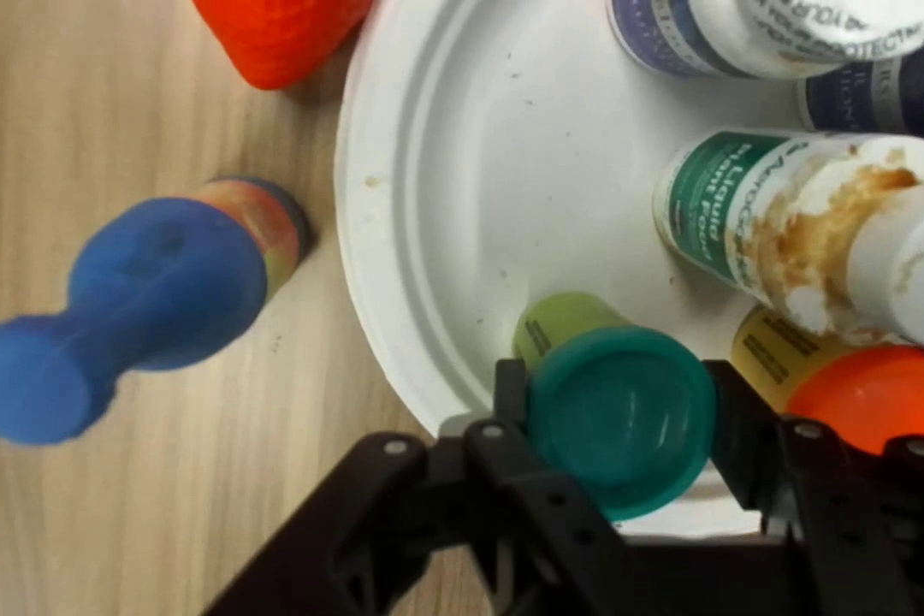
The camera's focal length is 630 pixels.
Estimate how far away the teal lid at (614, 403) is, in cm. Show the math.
Real size ≈ 4.7 cm
Edge pixels: (554, 349), (696, 477)
Apparent size = √((696 − 554)² + (477 − 349)²) = 191 px
Depth = focal length × real size / apparent size = 630 × 4.7 / 191 = 15.5 cm
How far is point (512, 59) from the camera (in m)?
0.173
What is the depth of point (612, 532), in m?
0.089
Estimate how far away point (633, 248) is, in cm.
19.5
